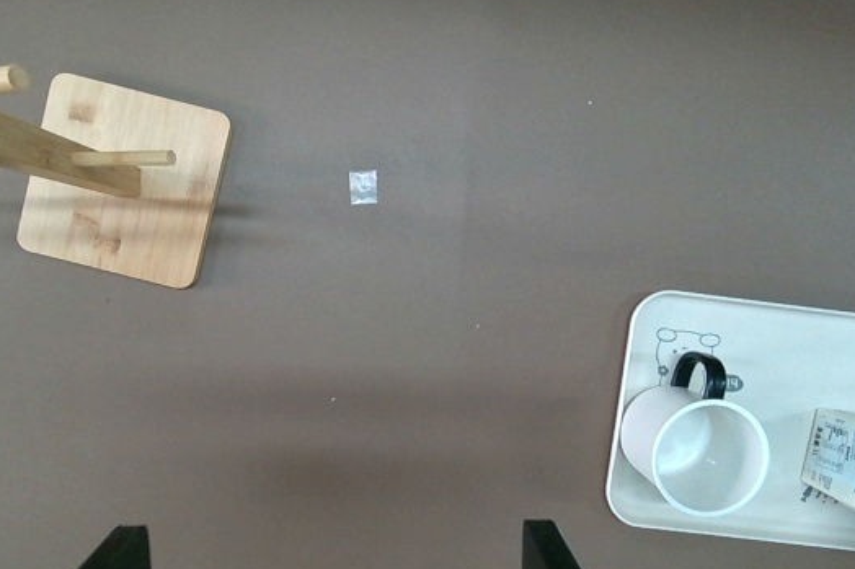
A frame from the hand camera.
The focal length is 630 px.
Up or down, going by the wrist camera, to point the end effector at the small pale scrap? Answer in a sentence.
As shown by the wrist cam, the gripper reaches the small pale scrap in aim by moving up.
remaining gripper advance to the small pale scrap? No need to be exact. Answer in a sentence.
The along-axis distance from the fingertips to the small pale scrap works out to 41 cm.
